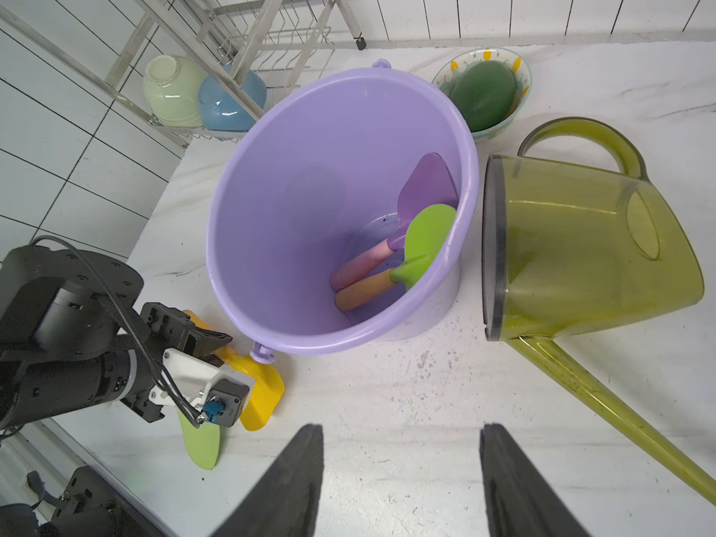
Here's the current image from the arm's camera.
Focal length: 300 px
Which one, up or down in the camera frame, makes the tool point straight at the lilac bucket at pixel <287, 139>?
up
how far do the fingers have to go forward to get to the lilac bucket at pixel <287, 139>
Roughly is fine.
23 cm
Does the end effector need a leftward or rightward shift to align with the lilac bucket at pixel <287, 139>?
left
